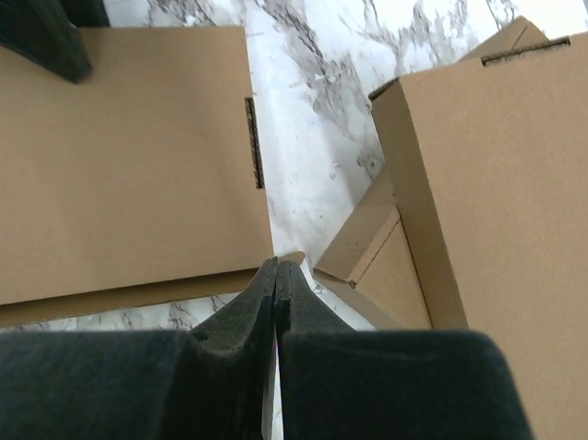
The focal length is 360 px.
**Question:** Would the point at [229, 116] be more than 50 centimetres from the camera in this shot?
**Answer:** No

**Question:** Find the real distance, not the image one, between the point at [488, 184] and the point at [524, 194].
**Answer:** 1.9 centimetres

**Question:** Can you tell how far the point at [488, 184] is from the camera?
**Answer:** 15.4 centimetres

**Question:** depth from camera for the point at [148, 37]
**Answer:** 18.6 centimetres

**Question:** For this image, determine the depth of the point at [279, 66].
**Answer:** 23.3 centimetres

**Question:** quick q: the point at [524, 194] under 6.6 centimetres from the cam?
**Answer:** No

